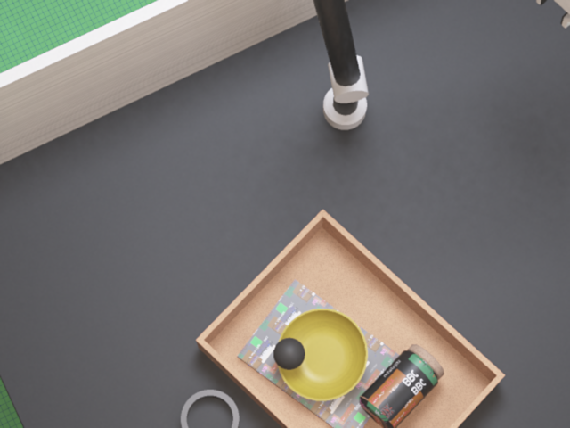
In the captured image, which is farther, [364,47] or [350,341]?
[364,47]

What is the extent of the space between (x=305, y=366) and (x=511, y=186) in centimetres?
47.1

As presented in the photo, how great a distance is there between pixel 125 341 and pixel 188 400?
0.151 m

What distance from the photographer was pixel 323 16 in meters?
2.184

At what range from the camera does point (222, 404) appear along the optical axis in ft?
8.334

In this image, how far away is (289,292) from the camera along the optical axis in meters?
2.572

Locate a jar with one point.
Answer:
[402, 387]

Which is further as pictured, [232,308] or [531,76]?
[531,76]

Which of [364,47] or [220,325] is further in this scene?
[364,47]

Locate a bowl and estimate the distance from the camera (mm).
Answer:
(326, 354), 2535 mm

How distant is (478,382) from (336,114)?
0.510 metres

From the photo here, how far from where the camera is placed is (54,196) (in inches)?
103.51

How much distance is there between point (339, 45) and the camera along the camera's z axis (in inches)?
90.50

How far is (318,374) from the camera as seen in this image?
8.307 feet

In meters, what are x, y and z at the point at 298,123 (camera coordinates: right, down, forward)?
(0.024, -0.156, 2.663)

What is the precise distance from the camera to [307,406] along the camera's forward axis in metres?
2.525

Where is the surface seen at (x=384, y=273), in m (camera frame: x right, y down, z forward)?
(0.162, 0.097, 2.525)

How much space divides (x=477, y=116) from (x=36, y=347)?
0.846m

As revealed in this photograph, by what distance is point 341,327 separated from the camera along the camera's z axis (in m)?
2.529
